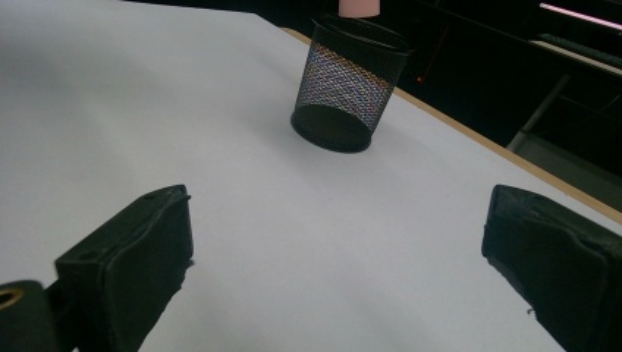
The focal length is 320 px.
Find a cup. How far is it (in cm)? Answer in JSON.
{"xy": [348, 88], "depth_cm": 25.9}
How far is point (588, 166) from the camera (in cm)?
132.7
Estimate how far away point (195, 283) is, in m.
0.15
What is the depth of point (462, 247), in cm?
22.7
